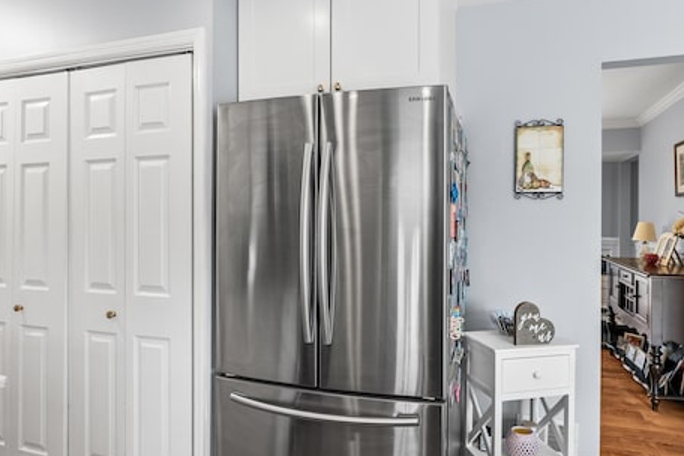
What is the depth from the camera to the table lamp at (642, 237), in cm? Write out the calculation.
Edge pixels: (640, 220), (640, 257)
True size across the view ≈ 35.5 cm
Size in the image = 257 - 220 = 37 px
Focal length ≈ 470 px
Distance = focal length · true size / size in the image = 470 · 35.5 / 37 = 450.9 cm
